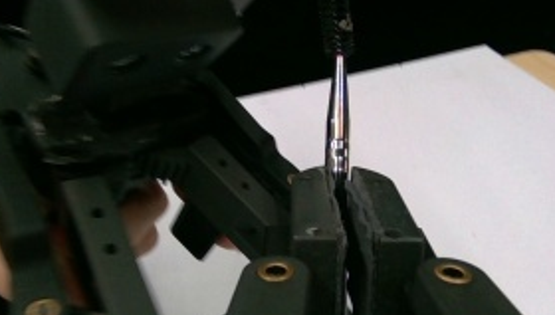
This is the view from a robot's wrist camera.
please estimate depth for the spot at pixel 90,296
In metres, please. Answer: 0.11 m
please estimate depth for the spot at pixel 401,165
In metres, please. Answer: 0.38 m
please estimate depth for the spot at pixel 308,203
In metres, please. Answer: 0.09 m
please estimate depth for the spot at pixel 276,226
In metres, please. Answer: 0.13 m
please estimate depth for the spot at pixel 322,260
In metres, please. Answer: 0.07 m
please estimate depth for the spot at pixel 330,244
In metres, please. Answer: 0.07 m
